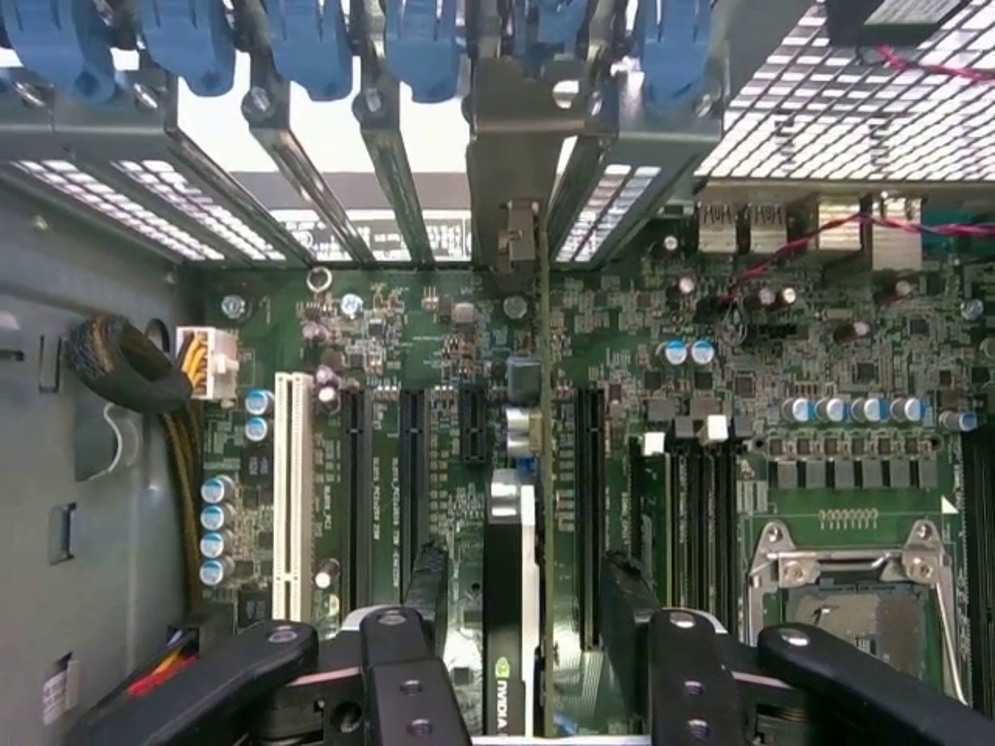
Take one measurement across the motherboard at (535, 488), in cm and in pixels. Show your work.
True span ≈ 27.2 cm
Endpoints: (203, 491), (964, 486)
Span in the image = √((964 − 203)² + (491 − 486)²) = 761 px
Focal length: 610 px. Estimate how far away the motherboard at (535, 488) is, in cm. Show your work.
Depth = focal length × true span / span in the image = 610 × 27.2 / 761 = 21.8 cm
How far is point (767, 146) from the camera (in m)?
0.166
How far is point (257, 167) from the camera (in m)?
0.131
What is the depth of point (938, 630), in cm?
21.9
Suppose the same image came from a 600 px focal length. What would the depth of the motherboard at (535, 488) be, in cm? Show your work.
Depth = focal length × true span / span in the image = 600 × 27.2 / 761 = 21.4 cm
